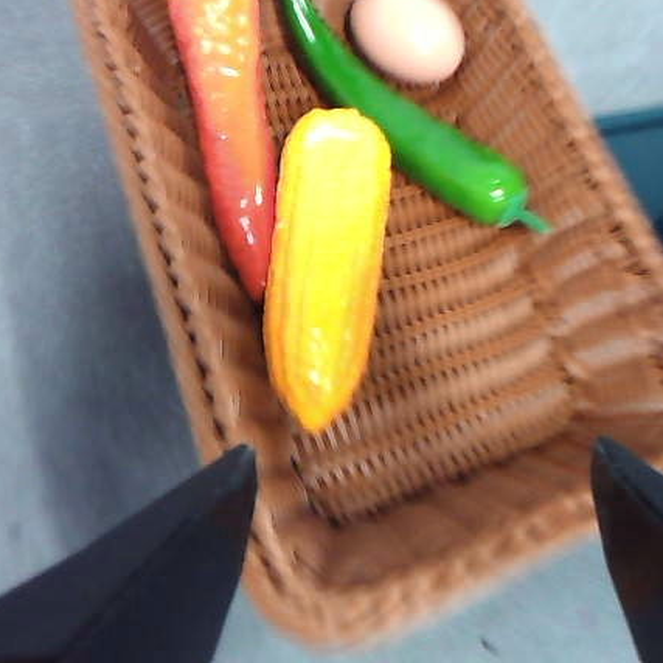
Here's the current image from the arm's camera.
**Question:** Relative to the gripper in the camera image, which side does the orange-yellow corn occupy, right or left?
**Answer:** Left.

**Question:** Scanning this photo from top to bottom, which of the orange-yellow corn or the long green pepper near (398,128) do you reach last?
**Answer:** The orange-yellow corn.

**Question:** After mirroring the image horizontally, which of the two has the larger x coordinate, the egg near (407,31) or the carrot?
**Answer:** The carrot.

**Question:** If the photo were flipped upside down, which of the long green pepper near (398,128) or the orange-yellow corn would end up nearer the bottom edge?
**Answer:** The long green pepper.

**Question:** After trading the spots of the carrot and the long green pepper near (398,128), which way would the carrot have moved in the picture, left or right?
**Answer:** Right.

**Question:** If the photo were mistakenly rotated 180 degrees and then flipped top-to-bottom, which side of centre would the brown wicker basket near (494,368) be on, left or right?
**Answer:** Left.

